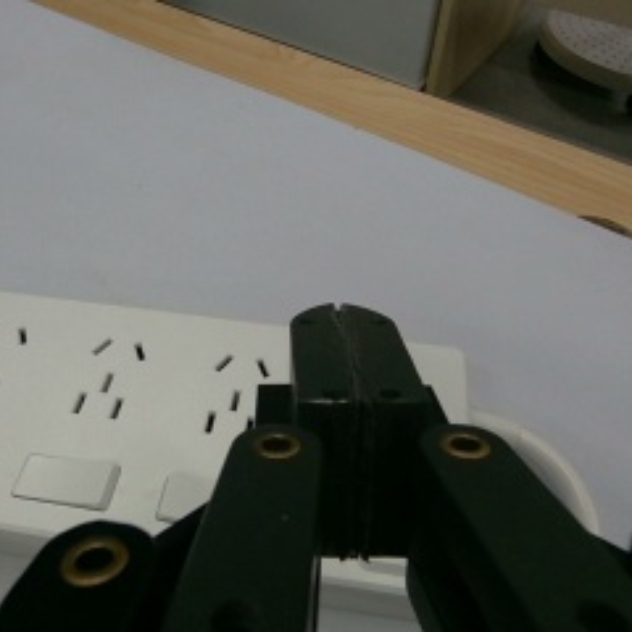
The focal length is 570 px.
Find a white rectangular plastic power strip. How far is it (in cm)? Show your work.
Location: (25, 414)
Opposite edges: (10, 548), (40, 299)
Size in pixels = √((40 - 10)² + (548 - 299)²) = 251 px
Physical size ≈ 8.8 cm
Distance from the camera = focal length · physical size / size in pixels = 570 · 8.8 / 251 = 20.0 cm
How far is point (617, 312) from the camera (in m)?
0.246
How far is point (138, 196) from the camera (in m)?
0.293
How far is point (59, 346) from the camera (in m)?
0.201
